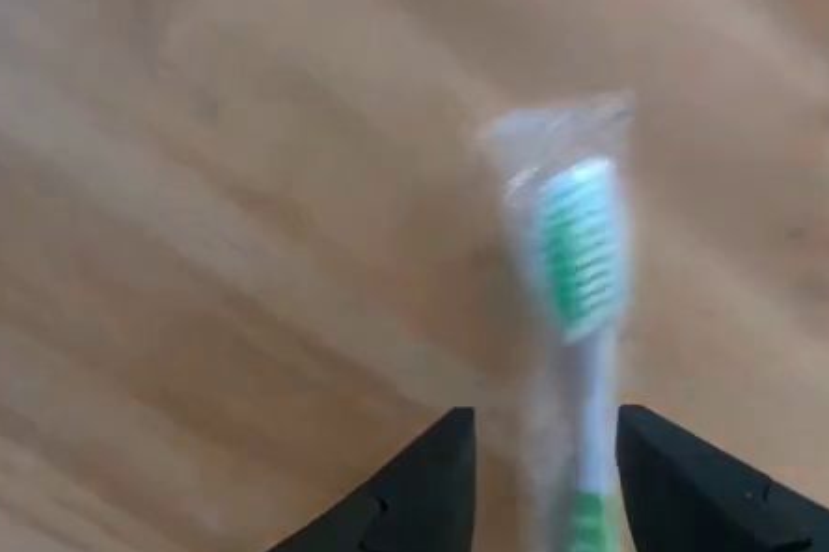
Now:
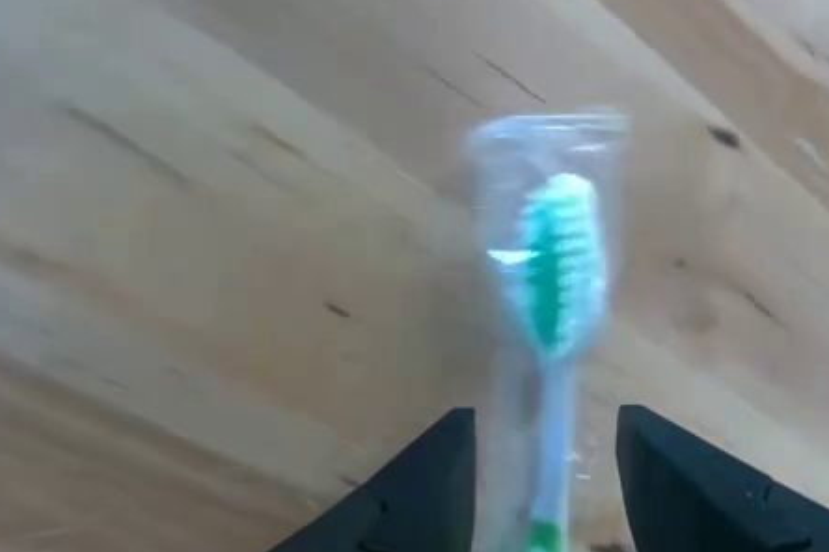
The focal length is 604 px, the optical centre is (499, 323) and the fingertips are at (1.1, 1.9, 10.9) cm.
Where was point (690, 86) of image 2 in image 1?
[821, 63]
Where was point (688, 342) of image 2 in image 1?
[804, 310]
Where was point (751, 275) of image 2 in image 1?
out of view
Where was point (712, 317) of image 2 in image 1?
out of view
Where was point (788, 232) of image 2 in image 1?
out of view
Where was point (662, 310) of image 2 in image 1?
[779, 278]
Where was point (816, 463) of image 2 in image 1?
out of view
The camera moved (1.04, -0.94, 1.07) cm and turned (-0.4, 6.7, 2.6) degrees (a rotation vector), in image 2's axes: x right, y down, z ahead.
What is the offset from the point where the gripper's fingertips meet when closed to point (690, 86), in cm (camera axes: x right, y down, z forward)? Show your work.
Match in image 1: (821, 63)
Lens distortion: small, but the parallax is too slight for a reliable depth
Depth by eye ~ 10.2 cm
Right of the camera = (x - centre x) * depth / focal length = (690 - 499) * 10.2 / 604 = 3.2 cm
Down from the camera = (y - centre y) * depth / focal length = (86 - 323) * 10.2 / 604 = -4.0 cm
Offset = (right, down, depth) - fingertips = (3.2, -4.0, 10.2) - (1.1, 1.9, 10.9) = (2.1, -5.9, -0.7) cm
Between the fingers? no
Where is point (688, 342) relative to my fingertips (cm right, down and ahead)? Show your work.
Match in image 1: (804, 310)
Lens distortion: small
With the camera's turn undone = (804, 310) rotated by (0.4, -6.7, -2.6) degrees = (719, 295)
Disparity in y = 295 - 342 = -47 px
Pixels from centre = 295 - 323 = -28 px
Depth = (focal length * move down - pixels from centre * move ahead) / disparity = (604 * (-0.94) - (-28) * 1.07) / (-47) = (-567.76 - (-29.96)) / (-47) = -537.8 / (-47) = 11.4 cm
Right of the camera = (x - centre x) * depth / focal length = (688 - 499) * 11.4 / 604 = 3.6 cm
Down from the camera = (y - centre y) * depth / focal length = (342 - 323) * 11.4 / 604 = 0.4 cm
Offset = (right, down, depth) - fingertips = (3.6, 0.4, 11.4) - (1.1, 1.9, 10.9) = (2.5, -1.5, 0.5) cm
Between the fingers? maybe
